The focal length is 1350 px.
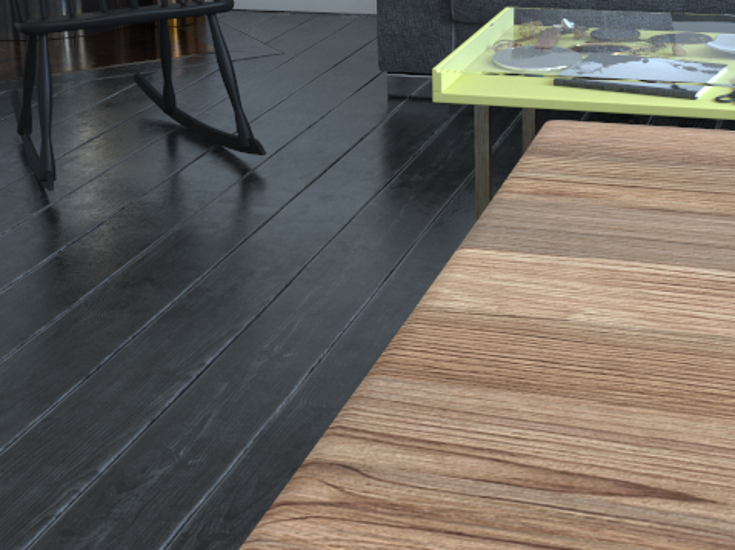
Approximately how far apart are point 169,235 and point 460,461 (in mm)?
2336

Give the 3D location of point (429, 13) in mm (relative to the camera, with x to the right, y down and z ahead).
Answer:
(173, -724, 3697)

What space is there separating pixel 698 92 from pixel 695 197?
5.40 feet

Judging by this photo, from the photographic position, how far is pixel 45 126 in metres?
3.09

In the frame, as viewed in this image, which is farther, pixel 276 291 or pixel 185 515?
pixel 276 291

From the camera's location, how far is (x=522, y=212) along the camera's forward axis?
84cm

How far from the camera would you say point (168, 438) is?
2.07 meters

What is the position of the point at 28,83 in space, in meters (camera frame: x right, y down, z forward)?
(-0.86, -0.49, 3.42)

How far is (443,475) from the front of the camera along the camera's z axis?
0.56 m

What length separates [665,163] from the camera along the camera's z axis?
36.0 inches

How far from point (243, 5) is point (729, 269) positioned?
14.9ft

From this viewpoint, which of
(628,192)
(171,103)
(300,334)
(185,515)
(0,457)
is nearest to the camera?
(628,192)

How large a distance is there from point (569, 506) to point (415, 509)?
0.06 meters

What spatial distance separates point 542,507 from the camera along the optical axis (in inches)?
21.2

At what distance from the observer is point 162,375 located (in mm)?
2259

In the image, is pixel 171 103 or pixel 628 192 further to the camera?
pixel 171 103

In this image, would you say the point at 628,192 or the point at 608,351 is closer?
the point at 608,351

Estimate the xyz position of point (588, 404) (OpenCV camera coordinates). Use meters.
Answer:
(0.10, 0.06, 0.61)

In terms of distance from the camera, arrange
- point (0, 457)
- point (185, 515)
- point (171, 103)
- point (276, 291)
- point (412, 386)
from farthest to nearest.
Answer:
1. point (171, 103)
2. point (276, 291)
3. point (0, 457)
4. point (185, 515)
5. point (412, 386)

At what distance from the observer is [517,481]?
1.83ft

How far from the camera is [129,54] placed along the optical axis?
445 cm

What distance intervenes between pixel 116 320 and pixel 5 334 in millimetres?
193

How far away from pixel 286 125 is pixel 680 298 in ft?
9.69
